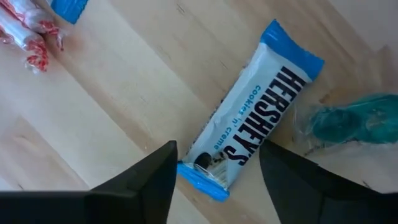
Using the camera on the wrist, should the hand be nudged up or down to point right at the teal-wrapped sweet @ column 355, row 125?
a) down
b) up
b
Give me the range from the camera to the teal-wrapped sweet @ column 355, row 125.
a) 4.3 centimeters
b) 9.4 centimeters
b
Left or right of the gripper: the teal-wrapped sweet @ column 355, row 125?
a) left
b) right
b
